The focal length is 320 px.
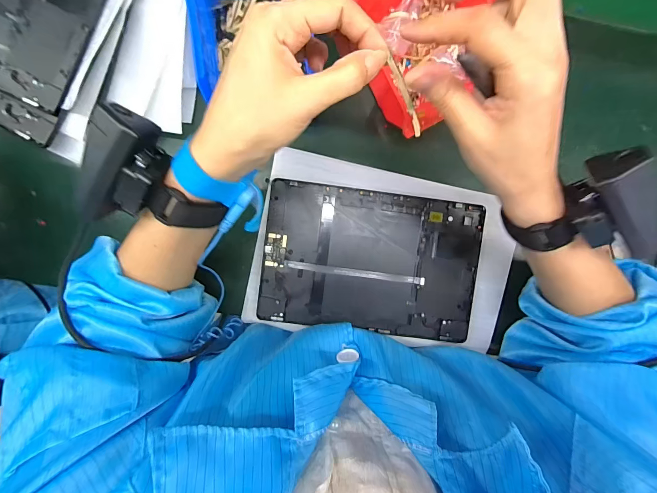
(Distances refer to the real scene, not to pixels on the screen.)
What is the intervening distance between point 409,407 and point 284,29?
24.5cm

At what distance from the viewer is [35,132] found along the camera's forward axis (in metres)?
0.300

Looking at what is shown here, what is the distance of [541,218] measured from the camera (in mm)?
221

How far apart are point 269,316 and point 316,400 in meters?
0.157

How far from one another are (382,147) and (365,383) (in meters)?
0.241

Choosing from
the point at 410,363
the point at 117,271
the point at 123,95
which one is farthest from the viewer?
the point at 123,95

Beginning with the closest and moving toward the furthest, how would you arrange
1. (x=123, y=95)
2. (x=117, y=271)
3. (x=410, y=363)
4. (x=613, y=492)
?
1. (x=613, y=492)
2. (x=117, y=271)
3. (x=410, y=363)
4. (x=123, y=95)

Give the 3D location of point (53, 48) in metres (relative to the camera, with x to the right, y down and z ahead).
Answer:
(-0.256, -0.184, 0.294)

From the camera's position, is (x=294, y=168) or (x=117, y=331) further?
(x=294, y=168)

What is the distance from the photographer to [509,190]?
20.5 centimetres

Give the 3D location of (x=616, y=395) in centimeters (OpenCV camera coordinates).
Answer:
(20.3, 10.5, 22.3)

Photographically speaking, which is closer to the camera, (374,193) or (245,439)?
(245,439)

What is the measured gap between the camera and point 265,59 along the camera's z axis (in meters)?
0.168

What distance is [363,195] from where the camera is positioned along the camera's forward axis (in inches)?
13.76

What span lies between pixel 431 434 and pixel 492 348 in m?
0.205

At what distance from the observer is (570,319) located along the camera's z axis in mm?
267

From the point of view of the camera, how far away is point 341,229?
0.352 meters

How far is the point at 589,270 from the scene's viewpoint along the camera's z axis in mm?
246

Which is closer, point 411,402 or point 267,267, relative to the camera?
point 411,402

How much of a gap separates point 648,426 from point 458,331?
0.163 metres

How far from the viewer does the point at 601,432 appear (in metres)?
0.196

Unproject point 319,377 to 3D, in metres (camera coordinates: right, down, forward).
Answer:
(-0.006, 0.091, 0.220)

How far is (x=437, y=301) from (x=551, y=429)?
16.4cm
